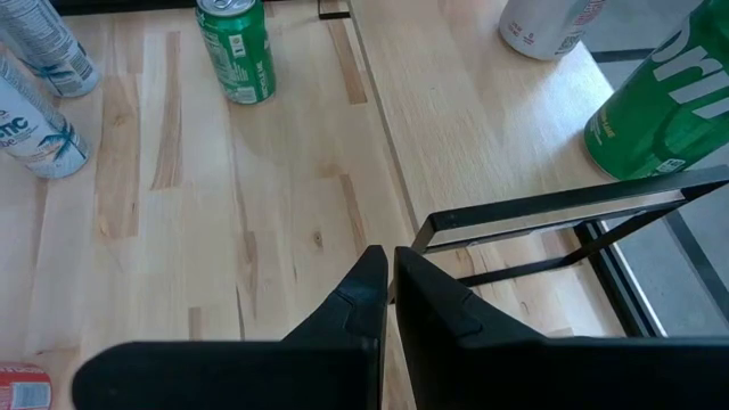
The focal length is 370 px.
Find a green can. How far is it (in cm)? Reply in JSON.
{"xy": [231, 18], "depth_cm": 33.6}
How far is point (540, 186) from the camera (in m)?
0.250
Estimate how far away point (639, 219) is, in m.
0.291
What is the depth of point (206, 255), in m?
0.356
